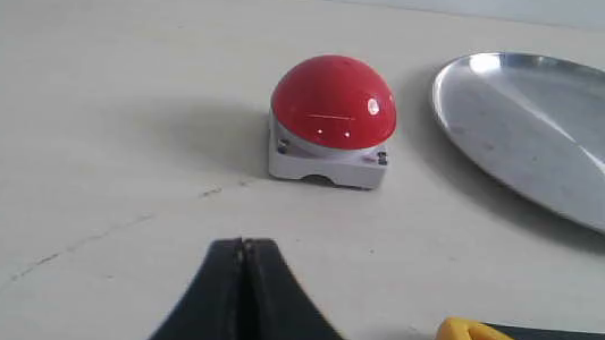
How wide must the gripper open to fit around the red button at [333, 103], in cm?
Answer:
roughly 8.9 cm
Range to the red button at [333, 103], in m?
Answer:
roughly 0.380 m
